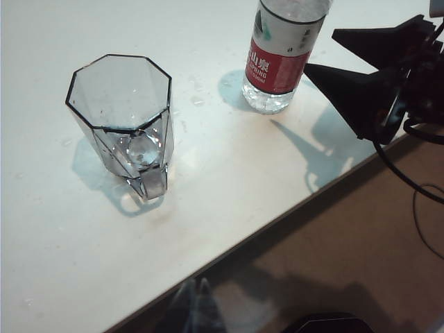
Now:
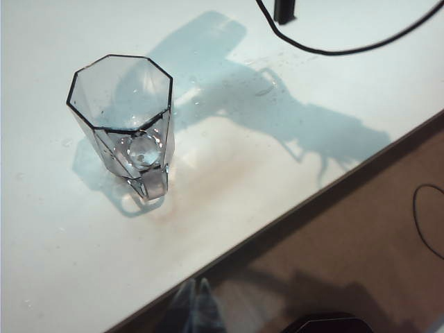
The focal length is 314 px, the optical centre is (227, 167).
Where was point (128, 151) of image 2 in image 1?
[127, 151]
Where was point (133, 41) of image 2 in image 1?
[132, 40]
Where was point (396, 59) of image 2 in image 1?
hidden
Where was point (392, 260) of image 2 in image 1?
[392, 260]
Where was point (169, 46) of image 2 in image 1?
[169, 46]
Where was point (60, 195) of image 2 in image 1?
[60, 195]
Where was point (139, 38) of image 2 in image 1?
[139, 38]
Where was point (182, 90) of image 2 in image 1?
[181, 90]
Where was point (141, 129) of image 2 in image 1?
[140, 128]
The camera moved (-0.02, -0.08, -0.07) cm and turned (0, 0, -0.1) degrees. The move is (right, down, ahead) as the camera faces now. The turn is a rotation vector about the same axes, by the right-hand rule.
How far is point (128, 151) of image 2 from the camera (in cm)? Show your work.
Same point in image 1: (127, 151)
Lens distortion: small
Corrected for the turn = (127, 151) rotated by (0, 0, 0.1) degrees = (127, 151)
Parallax in x = 127 - 128 = -1 px, too small to triangulate
Depth by eye ≈ 23.9 cm
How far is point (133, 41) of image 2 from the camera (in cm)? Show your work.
Same point in image 1: (132, 40)
Lens distortion: small
Corrected for the turn = (132, 40) rotated by (0, 0, 0.1) degrees = (132, 40)
Parallax in x = 132 - 133 = -1 px, too small to triangulate
Depth by eye ≈ 42.7 cm
